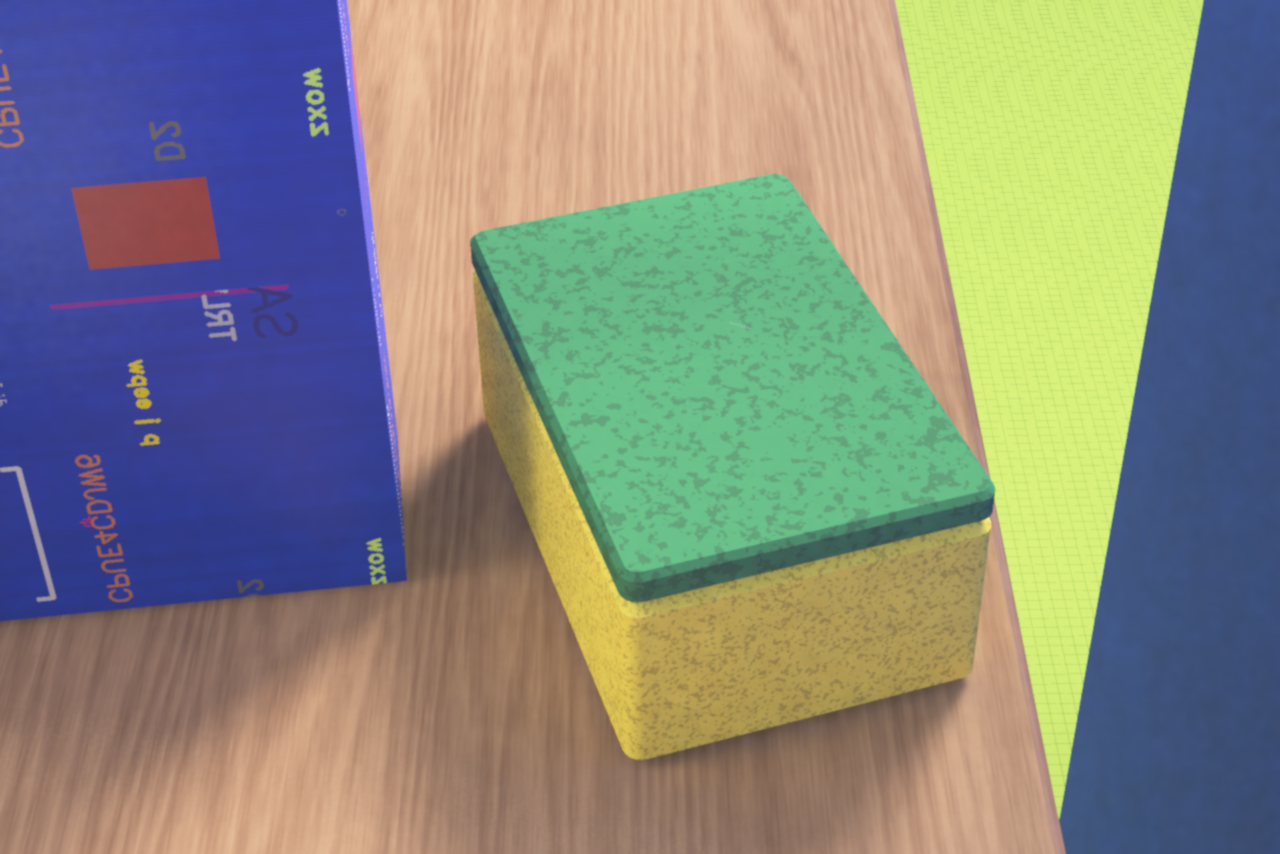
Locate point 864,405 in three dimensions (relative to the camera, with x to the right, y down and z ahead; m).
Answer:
(0.034, -0.003, 0.324)

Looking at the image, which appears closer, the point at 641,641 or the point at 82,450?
the point at 641,641

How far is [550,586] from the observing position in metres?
0.35

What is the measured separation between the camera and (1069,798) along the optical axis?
126.7 centimetres

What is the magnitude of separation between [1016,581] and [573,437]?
139.5cm

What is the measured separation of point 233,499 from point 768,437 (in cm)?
8.6

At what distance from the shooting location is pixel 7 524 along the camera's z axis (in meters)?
0.33

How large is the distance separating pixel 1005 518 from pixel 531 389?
143.4cm

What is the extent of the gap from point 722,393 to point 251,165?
79mm

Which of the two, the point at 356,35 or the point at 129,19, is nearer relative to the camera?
the point at 129,19

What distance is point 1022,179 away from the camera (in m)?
2.10

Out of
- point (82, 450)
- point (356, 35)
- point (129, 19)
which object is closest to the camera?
point (129, 19)

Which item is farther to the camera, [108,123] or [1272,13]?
[1272,13]

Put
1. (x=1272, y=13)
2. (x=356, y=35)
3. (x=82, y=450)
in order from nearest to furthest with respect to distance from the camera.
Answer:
(x=82, y=450), (x=356, y=35), (x=1272, y=13)

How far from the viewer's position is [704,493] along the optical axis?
0.31m

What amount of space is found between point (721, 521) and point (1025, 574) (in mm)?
1410

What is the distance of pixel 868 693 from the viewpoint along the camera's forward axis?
328mm

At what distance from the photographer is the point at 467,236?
428 millimetres

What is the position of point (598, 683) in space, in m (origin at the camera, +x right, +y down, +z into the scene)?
(-0.006, 0.040, 0.331)

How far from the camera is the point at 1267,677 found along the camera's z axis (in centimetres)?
85.7

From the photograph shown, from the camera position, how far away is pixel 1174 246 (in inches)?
39.14

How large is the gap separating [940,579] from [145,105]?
0.13 metres

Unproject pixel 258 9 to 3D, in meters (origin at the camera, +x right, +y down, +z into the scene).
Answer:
(-0.050, -0.055, 0.282)
